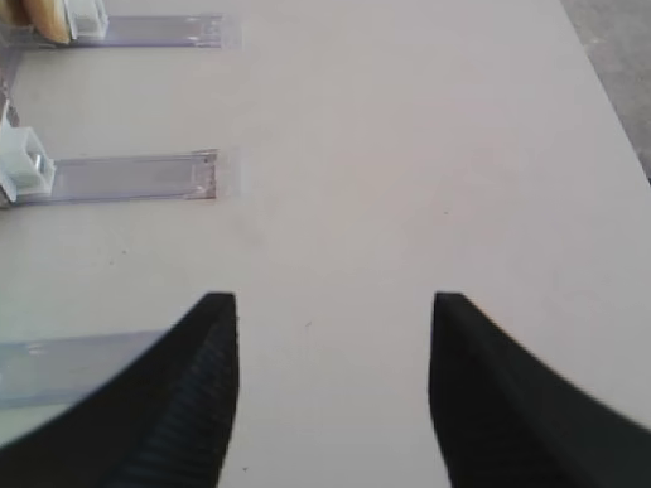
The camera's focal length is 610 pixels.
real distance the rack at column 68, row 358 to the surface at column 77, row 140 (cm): 16
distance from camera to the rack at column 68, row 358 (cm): 33
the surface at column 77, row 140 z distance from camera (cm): 41
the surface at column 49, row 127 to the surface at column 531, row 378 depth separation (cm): 33
